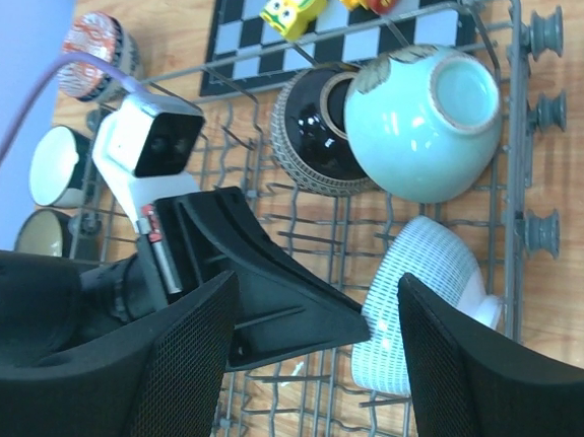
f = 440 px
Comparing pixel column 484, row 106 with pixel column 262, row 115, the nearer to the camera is pixel column 484, row 106.
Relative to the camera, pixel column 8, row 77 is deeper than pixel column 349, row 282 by 388 millimetres.
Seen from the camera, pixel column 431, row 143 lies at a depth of 271 millimetres.
